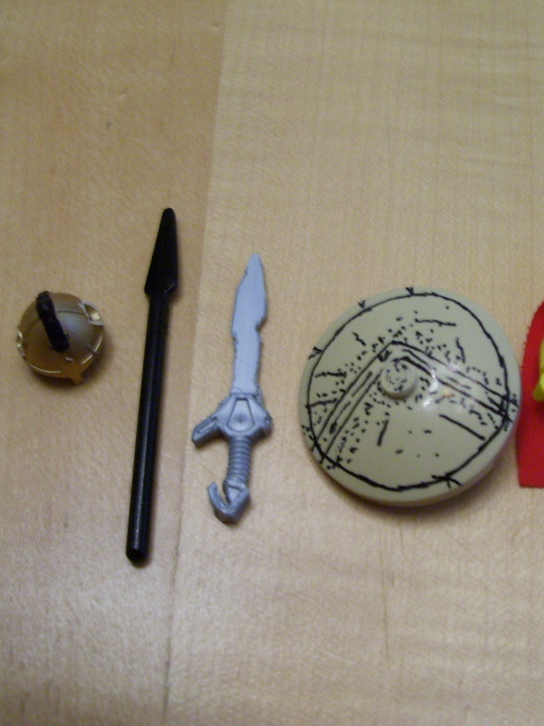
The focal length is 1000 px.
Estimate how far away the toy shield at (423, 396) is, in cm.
14.5
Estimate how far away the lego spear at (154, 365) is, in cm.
15.6
